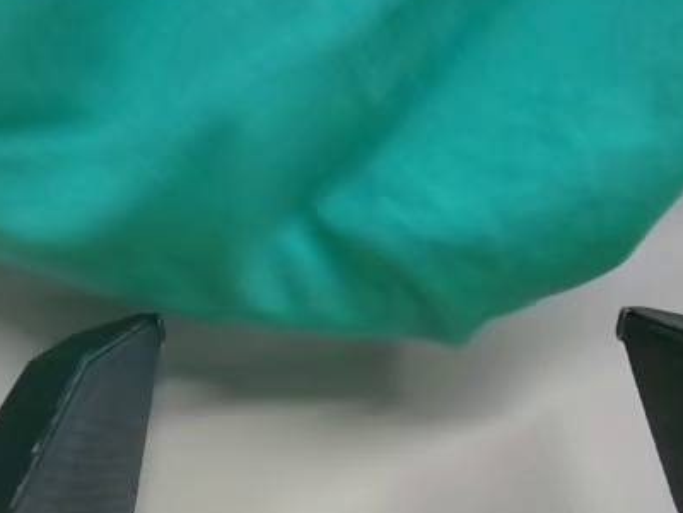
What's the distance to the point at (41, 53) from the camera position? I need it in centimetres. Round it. About 8cm.
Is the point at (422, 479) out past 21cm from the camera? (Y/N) N.
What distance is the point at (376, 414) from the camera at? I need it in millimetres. About 117mm.
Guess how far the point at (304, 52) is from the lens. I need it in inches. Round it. About 3in.
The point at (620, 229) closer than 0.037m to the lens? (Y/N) N.
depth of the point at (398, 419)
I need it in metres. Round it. About 0.12m.
